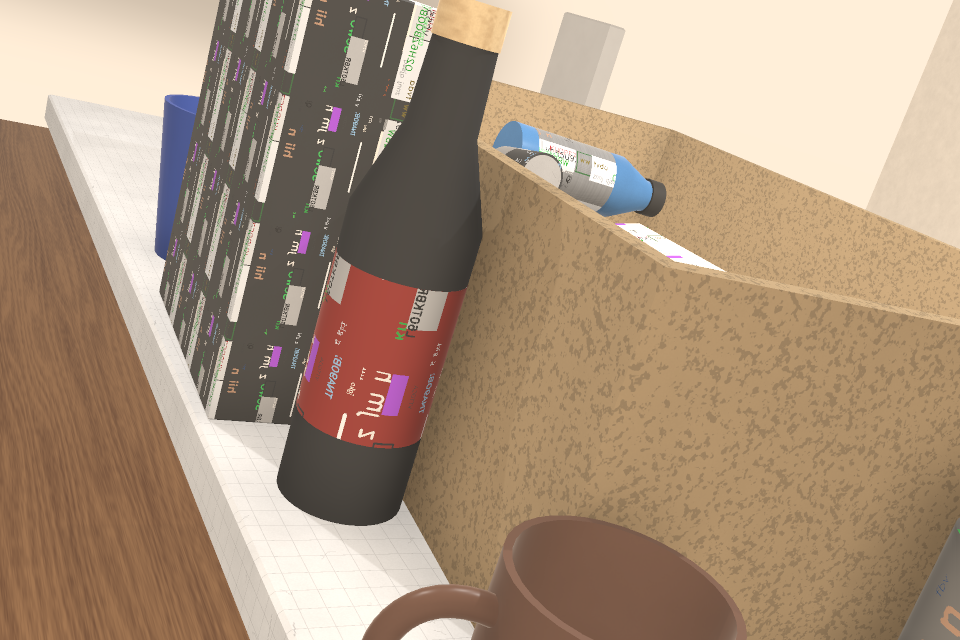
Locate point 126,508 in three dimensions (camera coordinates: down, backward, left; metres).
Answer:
(0.367, -1.940, 0.688)

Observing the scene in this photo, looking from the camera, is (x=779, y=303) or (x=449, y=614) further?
(x=779, y=303)

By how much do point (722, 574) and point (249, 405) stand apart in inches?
9.84

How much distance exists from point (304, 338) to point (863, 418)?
0.880 feet

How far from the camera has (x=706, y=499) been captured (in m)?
0.368

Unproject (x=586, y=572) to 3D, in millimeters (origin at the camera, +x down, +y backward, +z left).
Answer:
(89, -349, -37)

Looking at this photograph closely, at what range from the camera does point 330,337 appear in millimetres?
428

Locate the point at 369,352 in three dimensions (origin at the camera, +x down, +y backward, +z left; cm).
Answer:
(1.4, -42.1, 4.7)

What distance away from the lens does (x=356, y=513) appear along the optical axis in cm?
44.6

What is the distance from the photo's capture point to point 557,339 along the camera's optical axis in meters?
0.374

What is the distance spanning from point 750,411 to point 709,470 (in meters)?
0.026

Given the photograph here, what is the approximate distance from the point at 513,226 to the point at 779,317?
0.122m

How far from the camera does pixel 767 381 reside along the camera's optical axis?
0.356m

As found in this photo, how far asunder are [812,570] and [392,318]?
20.1cm

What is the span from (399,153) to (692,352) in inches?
5.92

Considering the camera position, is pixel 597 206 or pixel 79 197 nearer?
pixel 597 206

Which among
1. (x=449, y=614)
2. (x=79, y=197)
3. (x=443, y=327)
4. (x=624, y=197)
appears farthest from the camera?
(x=79, y=197)

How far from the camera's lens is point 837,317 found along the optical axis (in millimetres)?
357

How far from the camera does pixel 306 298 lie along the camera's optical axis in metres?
0.498

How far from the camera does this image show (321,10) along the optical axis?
1.462 ft

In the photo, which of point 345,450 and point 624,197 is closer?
point 345,450

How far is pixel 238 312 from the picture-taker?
48.6cm

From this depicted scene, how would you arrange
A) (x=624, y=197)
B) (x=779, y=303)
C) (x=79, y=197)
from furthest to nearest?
(x=79, y=197), (x=624, y=197), (x=779, y=303)
